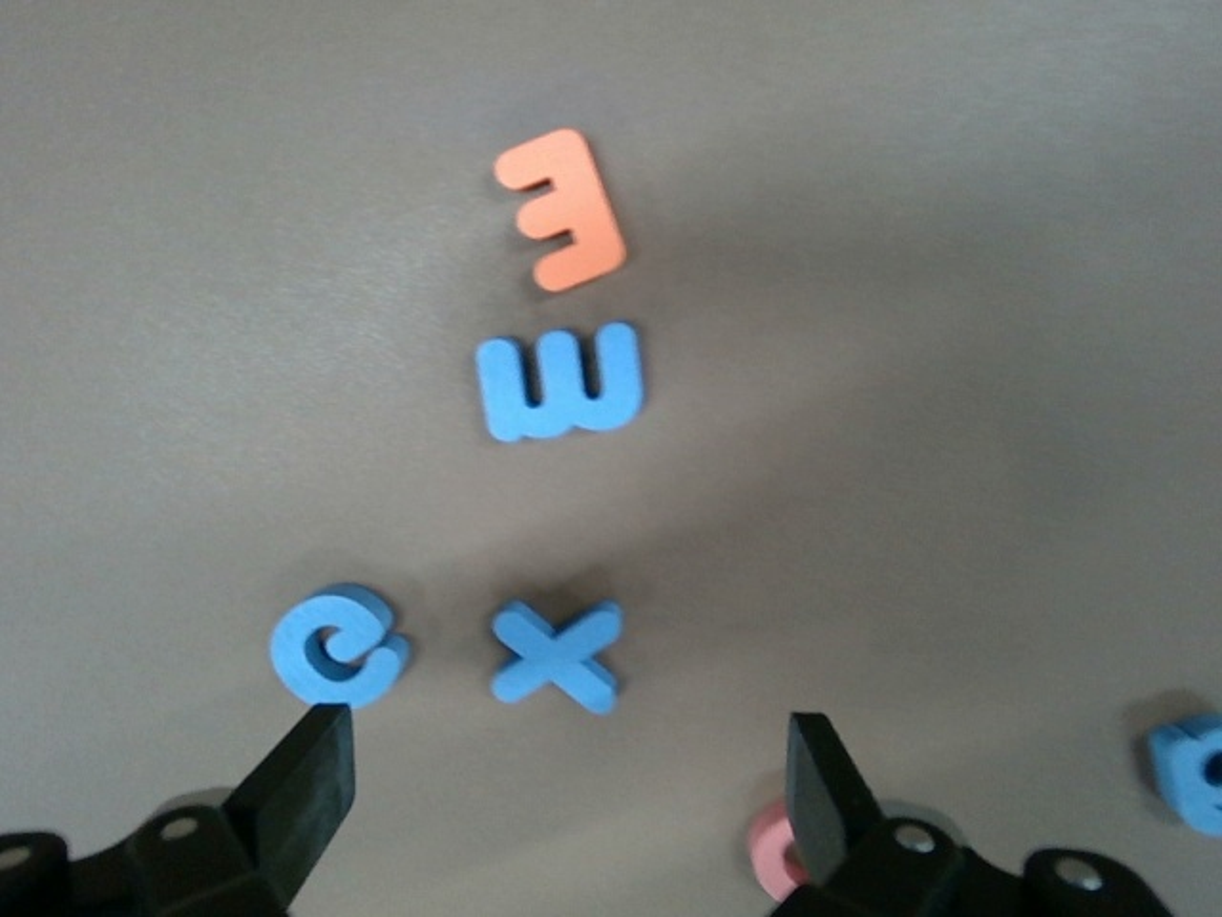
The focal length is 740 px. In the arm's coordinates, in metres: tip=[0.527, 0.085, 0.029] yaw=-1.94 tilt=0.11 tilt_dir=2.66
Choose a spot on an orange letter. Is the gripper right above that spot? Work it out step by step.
Orange letter: at (558, 157)
Spot straight below the gripper: (578, 689)
Error right in the image ≈ 0.000 m
Error up in the image ≈ 0.127 m
Image right, in the arm's axes = (cos(yaw), sin(yaw)) = (cos(-1.94), sin(-1.94)) = (-0.361, -0.933)
Image up, in the arm's axes = (-sin(yaw), cos(yaw)) = (0.933, -0.361)
Move = error right · image right + error up · image up = 0.000 · (-0.361, -0.933) + 0.127 · (0.933, -0.361) = (0.118, -0.046) m
New position = tip + move = (0.527, 0.085) + (0.118, -0.046) = (0.645, 0.039) m
Distance to move = √(0.118² + (-0.046)²) = 0.127 m
Lined up (within 0.02 m)? 0.127 ≥ 0.02, so no
